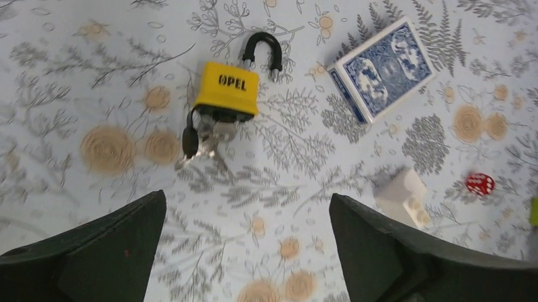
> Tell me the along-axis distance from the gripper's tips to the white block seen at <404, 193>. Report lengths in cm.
6.8 centimetres.
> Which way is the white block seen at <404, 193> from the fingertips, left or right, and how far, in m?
Right 0.139 metres.
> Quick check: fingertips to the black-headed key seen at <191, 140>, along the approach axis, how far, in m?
0.070 metres.
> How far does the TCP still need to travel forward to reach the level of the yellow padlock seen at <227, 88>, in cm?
10.3 centimetres.
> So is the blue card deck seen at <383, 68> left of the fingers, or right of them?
Right.
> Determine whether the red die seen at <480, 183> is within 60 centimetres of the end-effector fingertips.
Yes.
